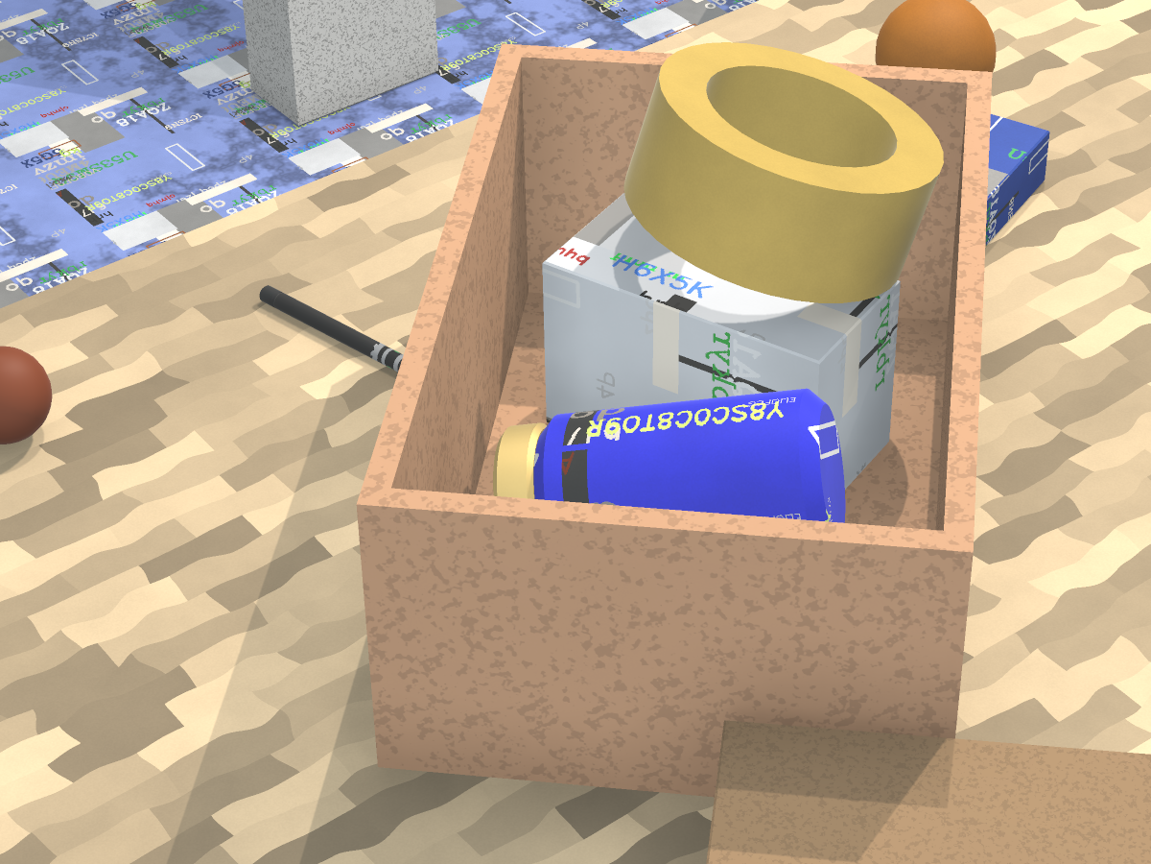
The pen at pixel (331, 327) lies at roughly 1178 millimeters from the camera.
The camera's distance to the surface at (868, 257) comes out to 1032 millimeters.
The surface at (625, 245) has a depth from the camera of 1088 millimeters.
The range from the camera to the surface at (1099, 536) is 1073 millimeters.
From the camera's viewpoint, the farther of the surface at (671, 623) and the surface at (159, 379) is the surface at (159, 379).
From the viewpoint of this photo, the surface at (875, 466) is 1104 millimeters away.
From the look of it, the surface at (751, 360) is 1044 millimeters from the camera.
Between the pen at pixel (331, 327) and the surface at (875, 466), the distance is 242 millimeters.
